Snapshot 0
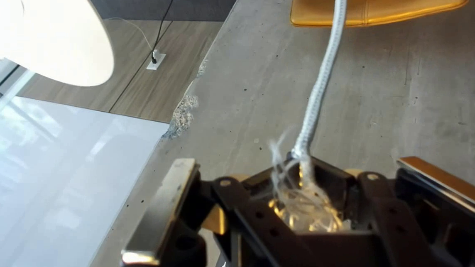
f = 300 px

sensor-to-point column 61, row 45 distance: 105.7 cm
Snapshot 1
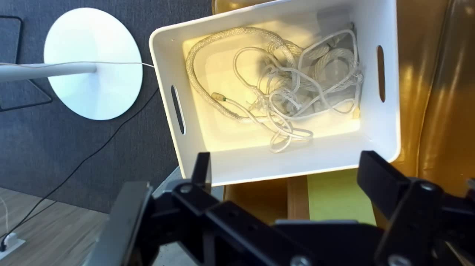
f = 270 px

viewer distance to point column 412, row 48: 53.7 cm
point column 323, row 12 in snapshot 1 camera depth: 55.2 cm
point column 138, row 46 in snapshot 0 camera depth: 215.1 cm
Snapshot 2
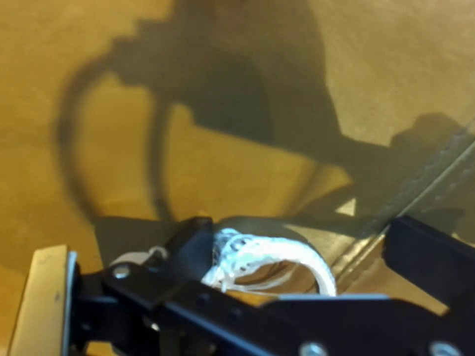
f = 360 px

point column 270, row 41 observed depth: 11.3 cm
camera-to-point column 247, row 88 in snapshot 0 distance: 83.8 cm
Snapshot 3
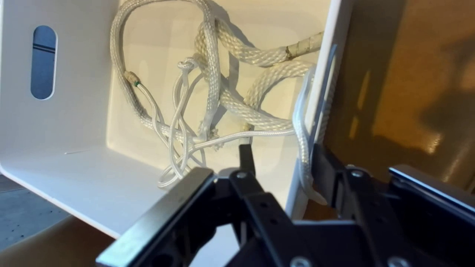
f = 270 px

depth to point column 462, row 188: 24.7 cm
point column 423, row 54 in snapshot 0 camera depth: 74.0 cm
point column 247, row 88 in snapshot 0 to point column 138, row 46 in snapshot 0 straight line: 157.5 cm
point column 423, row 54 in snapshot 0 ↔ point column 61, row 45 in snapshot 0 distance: 111.4 cm
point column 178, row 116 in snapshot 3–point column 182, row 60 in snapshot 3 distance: 8.0 cm
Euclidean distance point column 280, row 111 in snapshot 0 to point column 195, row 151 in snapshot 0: 23.7 cm
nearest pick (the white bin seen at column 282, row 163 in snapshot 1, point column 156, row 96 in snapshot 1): the white bin seen at column 282, row 163 in snapshot 1
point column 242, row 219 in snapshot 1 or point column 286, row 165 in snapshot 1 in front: point column 242, row 219 in snapshot 1
